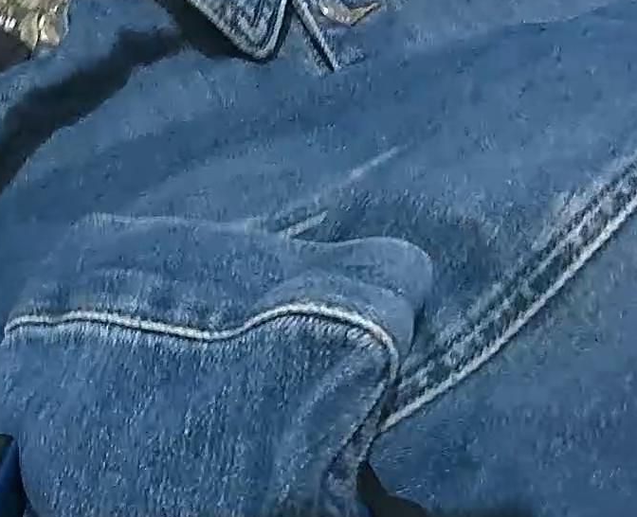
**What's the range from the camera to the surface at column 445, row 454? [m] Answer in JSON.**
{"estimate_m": 0.114}

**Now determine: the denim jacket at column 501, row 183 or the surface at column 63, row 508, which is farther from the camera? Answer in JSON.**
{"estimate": "denim jacket at column 501, row 183"}

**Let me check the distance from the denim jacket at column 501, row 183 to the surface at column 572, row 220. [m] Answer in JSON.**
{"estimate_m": 0.022}

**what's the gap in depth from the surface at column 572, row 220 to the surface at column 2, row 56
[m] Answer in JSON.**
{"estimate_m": 0.090}

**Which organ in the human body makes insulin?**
The pancreas

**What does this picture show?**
A close-up of a blue denim garment with pale seams, lying partly folded over itself.

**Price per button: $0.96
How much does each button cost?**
$0.96

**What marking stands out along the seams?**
Pale, faded lines

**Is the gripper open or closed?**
It can't be told, as the gripper's jaws aren't clearly in view.

